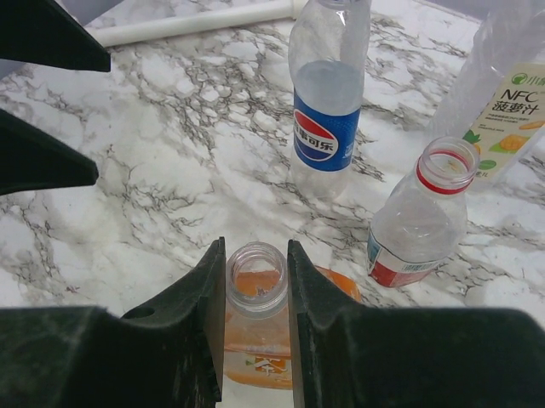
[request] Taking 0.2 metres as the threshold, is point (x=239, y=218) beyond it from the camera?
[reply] yes
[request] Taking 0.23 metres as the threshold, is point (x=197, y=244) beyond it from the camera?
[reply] yes
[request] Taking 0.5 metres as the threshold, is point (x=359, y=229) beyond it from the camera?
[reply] no
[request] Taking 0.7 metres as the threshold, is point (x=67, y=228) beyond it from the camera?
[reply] no
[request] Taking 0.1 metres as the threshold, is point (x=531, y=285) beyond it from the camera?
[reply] yes
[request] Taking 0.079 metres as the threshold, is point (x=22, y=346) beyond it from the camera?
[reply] no
